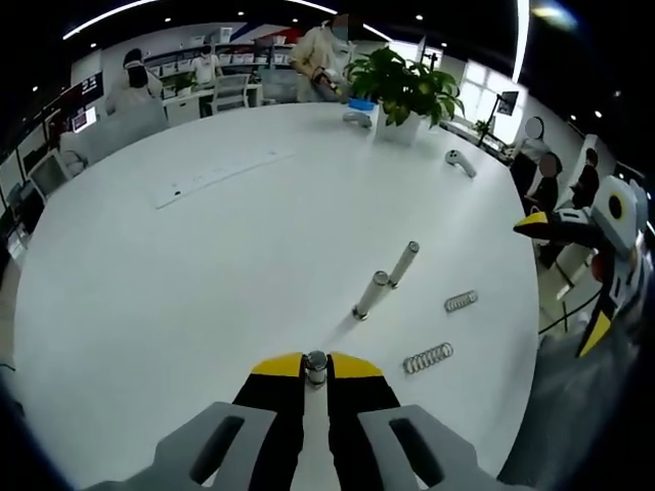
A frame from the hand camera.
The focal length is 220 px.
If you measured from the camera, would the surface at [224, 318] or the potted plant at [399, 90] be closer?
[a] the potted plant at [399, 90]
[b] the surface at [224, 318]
b
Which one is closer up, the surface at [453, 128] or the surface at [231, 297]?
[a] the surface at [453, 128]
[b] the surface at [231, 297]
b
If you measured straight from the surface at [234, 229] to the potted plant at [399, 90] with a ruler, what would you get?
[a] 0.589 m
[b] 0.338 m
a
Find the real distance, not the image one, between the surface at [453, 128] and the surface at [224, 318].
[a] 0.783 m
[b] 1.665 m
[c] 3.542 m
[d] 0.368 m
c
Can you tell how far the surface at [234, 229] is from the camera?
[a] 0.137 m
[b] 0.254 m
b
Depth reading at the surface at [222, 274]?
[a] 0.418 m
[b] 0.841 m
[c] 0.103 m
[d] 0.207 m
d
